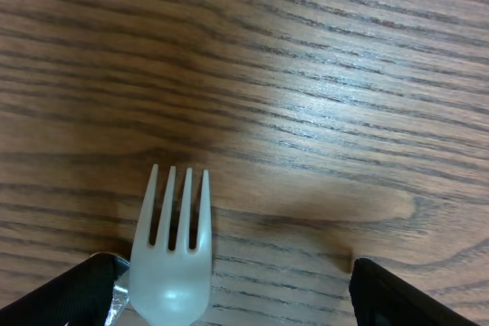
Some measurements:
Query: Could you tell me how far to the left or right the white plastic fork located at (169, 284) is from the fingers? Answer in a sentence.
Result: The arm's lateral step to align the jaws with the white plastic fork located at (169, 284) is 1.9 cm to the left.
